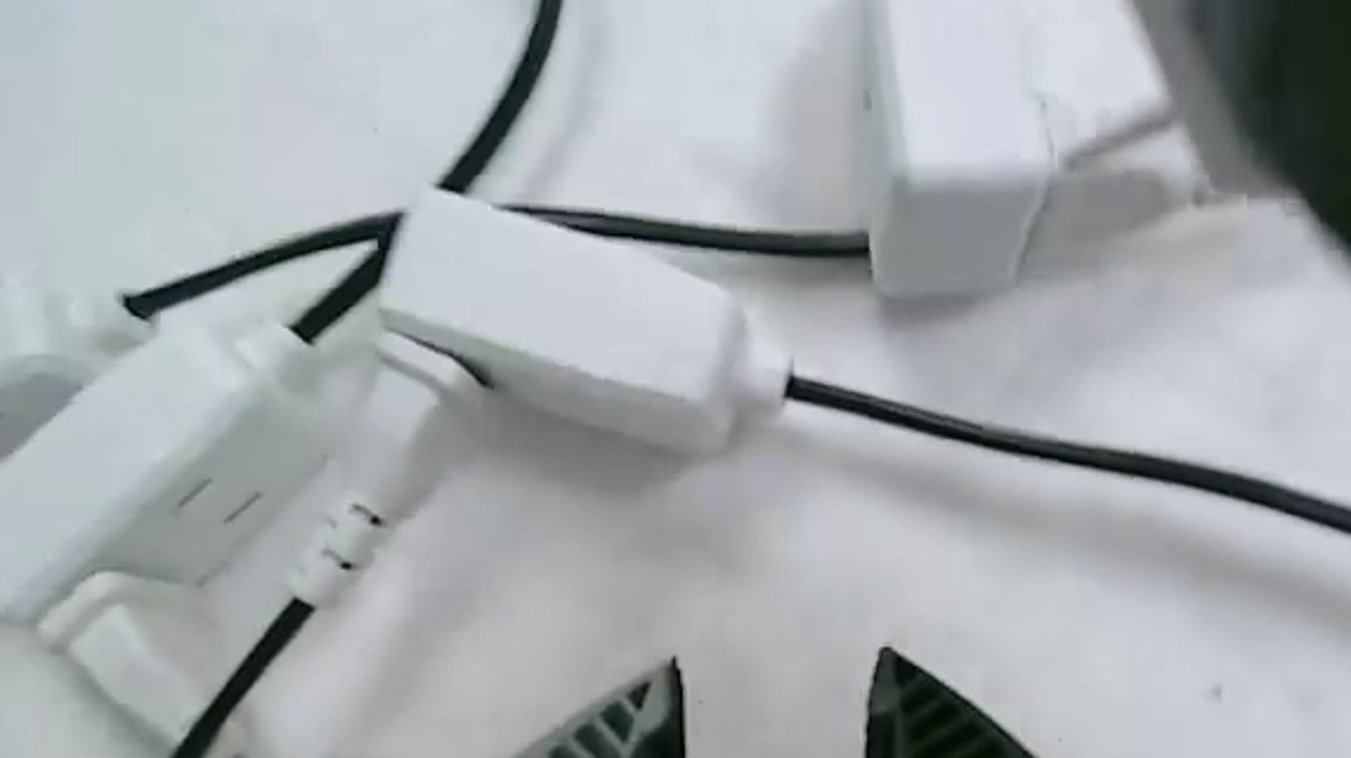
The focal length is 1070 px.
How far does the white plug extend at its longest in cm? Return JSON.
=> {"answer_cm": 5.2}
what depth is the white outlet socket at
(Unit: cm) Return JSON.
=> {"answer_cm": 14.1}
